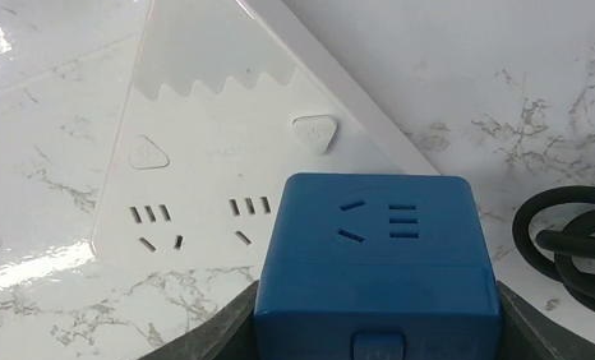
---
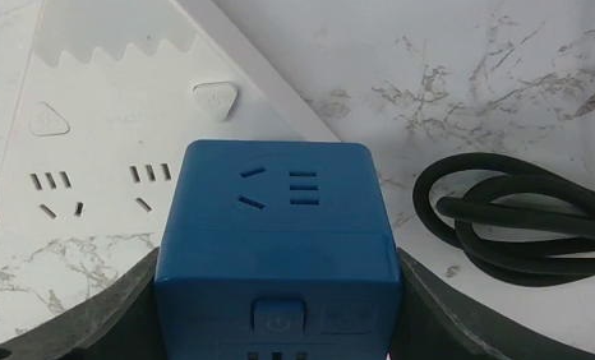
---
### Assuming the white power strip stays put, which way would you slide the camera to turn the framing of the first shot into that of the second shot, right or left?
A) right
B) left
A

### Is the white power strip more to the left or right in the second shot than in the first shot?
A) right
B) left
B

